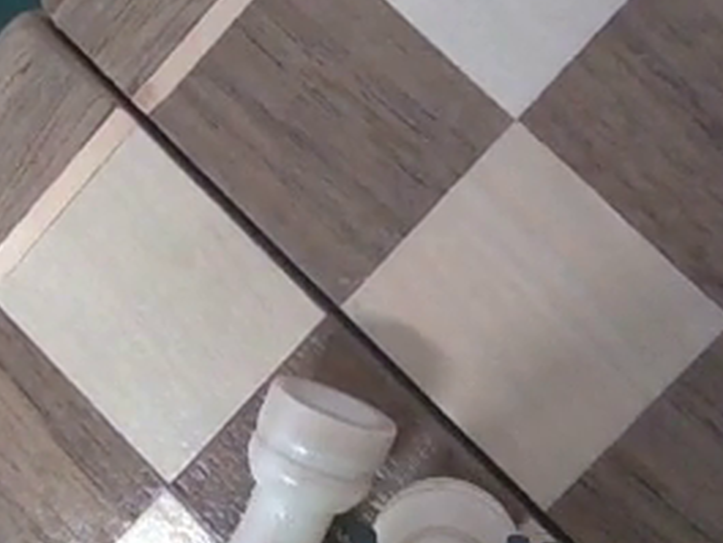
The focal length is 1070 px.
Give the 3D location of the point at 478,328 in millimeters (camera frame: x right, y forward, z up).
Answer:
(13, 114, -6)

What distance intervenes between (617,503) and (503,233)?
31 mm

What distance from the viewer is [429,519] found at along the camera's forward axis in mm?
105

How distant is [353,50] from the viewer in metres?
0.116

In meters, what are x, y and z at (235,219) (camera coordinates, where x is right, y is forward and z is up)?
(-0.014, 0.120, 0.006)

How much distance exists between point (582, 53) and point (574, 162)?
1.1 centimetres

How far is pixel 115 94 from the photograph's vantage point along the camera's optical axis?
0.123 meters

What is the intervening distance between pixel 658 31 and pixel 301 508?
6.0cm

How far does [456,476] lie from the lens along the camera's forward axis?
116mm

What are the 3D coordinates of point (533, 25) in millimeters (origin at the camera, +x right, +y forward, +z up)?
(18, 111, 26)

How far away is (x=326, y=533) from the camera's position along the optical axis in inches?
4.29

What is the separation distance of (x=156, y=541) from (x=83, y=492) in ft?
0.034

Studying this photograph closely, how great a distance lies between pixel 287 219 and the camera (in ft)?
0.388

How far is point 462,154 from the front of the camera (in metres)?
0.114

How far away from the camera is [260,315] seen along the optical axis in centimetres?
12.0

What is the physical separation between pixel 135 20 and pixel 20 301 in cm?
3.5

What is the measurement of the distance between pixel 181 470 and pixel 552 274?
0.155ft

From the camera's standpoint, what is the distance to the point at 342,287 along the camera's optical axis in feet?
0.384
